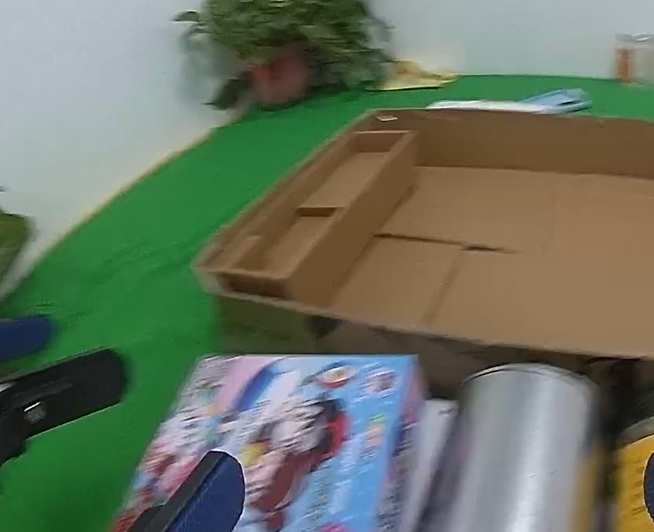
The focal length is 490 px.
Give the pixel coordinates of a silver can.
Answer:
[511, 520]

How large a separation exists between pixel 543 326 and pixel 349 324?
17.0cm

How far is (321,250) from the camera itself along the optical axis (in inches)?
17.92

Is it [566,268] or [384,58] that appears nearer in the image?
[566,268]

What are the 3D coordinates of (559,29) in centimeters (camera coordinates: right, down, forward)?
(51.5, -57.8, 95.0)

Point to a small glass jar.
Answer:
(635,55)

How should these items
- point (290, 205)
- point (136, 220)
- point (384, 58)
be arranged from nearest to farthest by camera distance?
point (290, 205) → point (136, 220) → point (384, 58)

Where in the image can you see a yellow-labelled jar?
[633, 531]

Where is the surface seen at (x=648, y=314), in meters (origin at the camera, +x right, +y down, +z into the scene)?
(0.271, 0.039, 0.344)

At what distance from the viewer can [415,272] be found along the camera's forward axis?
48.2cm

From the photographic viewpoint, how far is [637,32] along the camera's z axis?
0.842 meters

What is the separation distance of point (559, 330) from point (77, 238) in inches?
35.20

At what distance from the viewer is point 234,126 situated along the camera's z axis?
1.242 metres

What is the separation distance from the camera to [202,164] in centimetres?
103.3

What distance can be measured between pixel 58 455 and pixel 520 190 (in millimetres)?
625

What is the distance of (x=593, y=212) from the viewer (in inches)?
19.17

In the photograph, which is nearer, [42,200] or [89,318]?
[89,318]

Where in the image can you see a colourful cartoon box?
[299, 511]

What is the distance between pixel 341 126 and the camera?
0.998m

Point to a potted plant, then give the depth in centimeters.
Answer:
(282, 29), 110.6 centimeters

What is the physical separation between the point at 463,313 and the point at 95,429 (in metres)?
0.397

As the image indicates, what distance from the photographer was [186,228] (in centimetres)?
76.5
